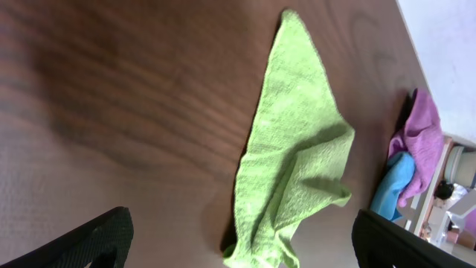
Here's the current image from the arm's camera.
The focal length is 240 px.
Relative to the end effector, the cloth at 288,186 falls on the right.
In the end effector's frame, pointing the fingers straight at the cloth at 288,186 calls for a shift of 5.4 centimetres to the right and 9.8 centimetres down.
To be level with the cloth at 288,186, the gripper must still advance 14.5 centimetres.
